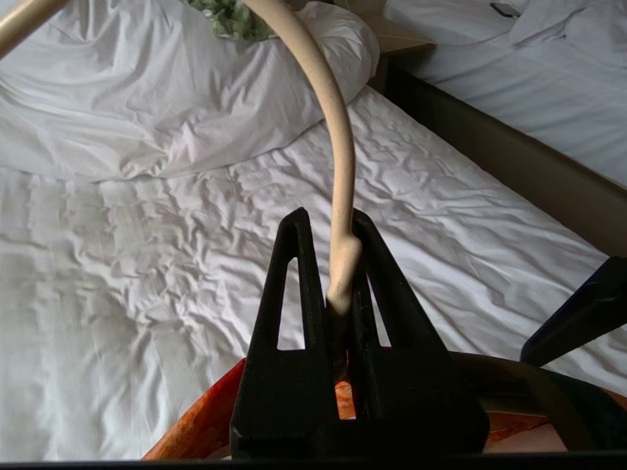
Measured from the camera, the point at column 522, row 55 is 135 cm away.
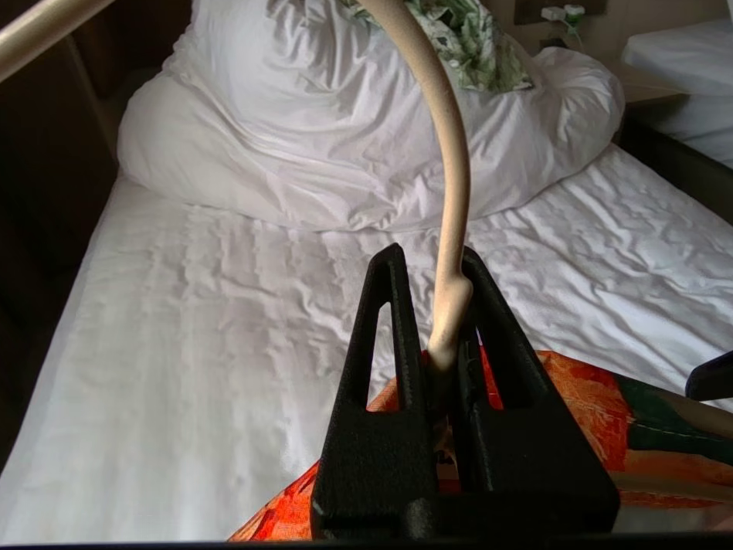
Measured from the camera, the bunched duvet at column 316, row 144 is 90 cm away.
